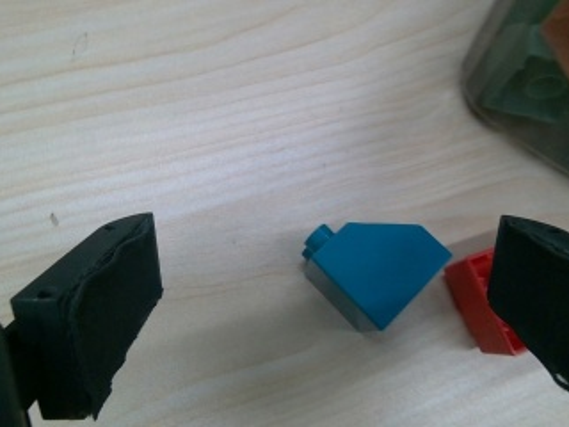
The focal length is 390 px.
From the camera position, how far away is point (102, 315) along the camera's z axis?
0.229 ft

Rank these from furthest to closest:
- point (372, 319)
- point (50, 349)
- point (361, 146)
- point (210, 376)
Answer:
point (361, 146), point (210, 376), point (372, 319), point (50, 349)

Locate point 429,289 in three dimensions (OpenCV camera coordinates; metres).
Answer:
(0.054, 0.028, 0.141)

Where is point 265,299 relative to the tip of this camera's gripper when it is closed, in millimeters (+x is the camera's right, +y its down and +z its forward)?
(-18, 24, 27)

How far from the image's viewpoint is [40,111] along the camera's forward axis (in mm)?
165

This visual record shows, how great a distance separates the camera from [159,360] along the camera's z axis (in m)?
0.134

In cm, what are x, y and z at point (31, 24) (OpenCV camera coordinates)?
(-11.8, -8.8, 18.0)

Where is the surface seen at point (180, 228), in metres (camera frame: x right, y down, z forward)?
(-0.040, 0.006, 0.148)

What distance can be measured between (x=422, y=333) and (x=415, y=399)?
0.072 ft

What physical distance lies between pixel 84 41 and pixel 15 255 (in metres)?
0.100

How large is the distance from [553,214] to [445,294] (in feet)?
0.186

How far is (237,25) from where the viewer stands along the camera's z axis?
179mm

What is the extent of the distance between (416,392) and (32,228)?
153 mm

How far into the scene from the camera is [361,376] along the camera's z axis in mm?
132

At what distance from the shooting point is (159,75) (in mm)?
170

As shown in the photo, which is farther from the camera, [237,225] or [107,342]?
[237,225]

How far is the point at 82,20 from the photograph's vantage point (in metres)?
0.180

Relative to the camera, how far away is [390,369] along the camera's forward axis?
0.133 meters

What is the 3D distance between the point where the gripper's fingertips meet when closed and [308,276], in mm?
30

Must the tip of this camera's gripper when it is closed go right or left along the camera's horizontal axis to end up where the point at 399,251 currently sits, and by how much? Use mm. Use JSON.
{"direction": "right", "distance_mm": 23}

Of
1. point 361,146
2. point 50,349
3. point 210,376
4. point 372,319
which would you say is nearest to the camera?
point 50,349

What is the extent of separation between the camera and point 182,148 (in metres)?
0.159

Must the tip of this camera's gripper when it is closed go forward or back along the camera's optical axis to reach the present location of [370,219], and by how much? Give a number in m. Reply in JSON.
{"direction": "forward", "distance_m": 0.036}

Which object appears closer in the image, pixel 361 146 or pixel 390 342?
pixel 390 342

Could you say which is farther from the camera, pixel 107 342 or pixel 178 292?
pixel 178 292

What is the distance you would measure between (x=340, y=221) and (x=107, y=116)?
107 mm

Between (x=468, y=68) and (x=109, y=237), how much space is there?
0.500 ft
